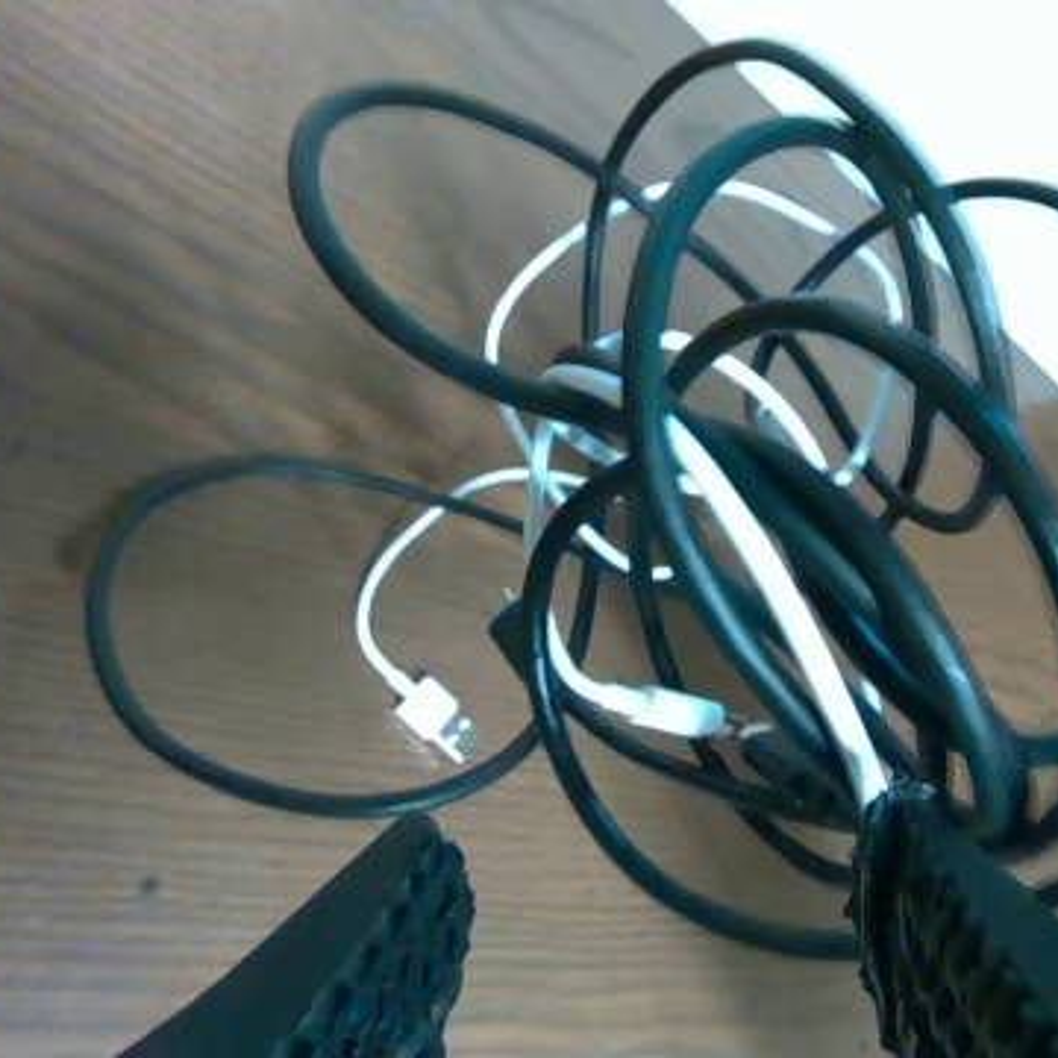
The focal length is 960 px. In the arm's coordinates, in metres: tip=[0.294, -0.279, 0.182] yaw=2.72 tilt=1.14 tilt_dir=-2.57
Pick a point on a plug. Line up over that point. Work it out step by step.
Plug: pixel (433, 718)
Where the gripper would land: (3, 898)
Gap right in the picture ≈ 0.105 m
Gap up in the picture ≈ 0.058 m
Picture right, in the arm's axes = (cos(yaw), sin(yaw)) = (cos(2.72), sin(2.72)) = (-0.912, 0.409)
Picture up, in the arm's axes = (-sin(yaw), cos(yaw)) = (-0.409, -0.912)
Move = gap right × picture right + gap up × picture up = 0.105 × (-0.912, 0.409) + 0.058 × (-0.409, -0.912) = (-0.119, -0.010) m
New position = tip + move = (0.294, -0.279) + (-0.119, -0.010) = (0.175, -0.289) m
Distance to move = √((-0.119)² + (-0.010)²) = 0.119 m
Lined up before the move (within 0.02 m)? 0.119 ≥ 0.02, so no
